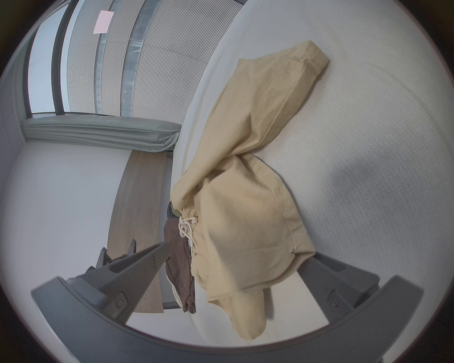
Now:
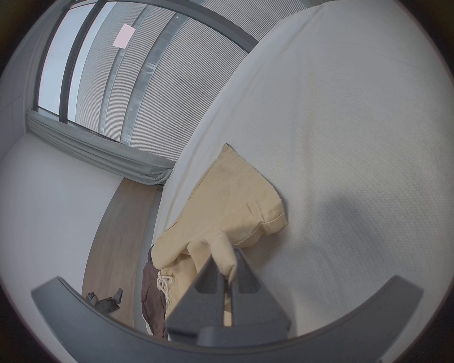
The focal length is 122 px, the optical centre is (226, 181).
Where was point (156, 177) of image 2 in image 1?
[165, 143]
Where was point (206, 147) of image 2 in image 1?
[216, 81]
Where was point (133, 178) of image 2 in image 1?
[142, 148]
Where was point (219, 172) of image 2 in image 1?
[239, 75]
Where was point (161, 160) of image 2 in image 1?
[167, 125]
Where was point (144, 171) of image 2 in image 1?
[152, 139]
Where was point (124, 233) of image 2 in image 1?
[141, 202]
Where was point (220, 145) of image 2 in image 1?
[234, 65]
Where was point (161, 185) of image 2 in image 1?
[170, 151]
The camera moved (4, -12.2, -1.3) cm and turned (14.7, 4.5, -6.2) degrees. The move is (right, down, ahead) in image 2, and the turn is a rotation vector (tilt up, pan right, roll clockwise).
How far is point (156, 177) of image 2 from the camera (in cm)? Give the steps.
In image 1: (165, 143)
Lens distortion: too large to triangulate
Estimated depth ≈ 116.7 cm
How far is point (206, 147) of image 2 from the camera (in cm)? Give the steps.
In image 1: (216, 81)
Lens distortion: too large to triangulate
Estimated depth ≈ 43.0 cm
